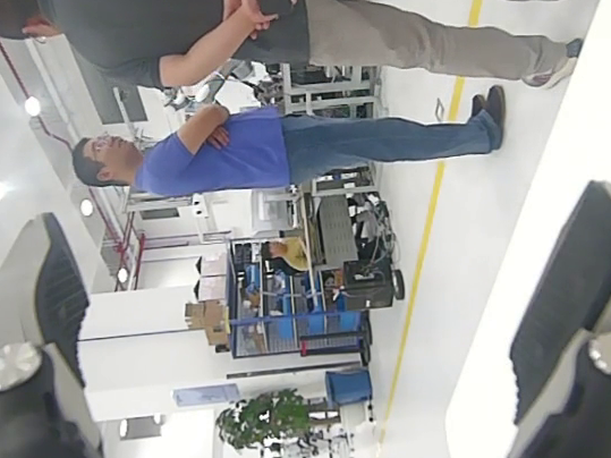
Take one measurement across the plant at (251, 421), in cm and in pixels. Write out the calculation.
True size ≈ 111.9 cm
Opposite edges: (217, 431), (308, 406)
Size in the image = √((308 − 217)² + (431 − 406)²) = 94 px
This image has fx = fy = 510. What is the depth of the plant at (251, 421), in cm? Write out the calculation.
Distance = focal length × true size ÷ size in the image = 510 × 111.9 ÷ 94 = 607.1 cm
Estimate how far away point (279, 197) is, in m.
4.971
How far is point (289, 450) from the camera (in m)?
6.378
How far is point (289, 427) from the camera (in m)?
5.910
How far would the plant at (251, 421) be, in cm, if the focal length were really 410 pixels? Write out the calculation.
Distance = focal length × true size ÷ size in the image = 410 × 111.9 ÷ 94 = 488.1 cm
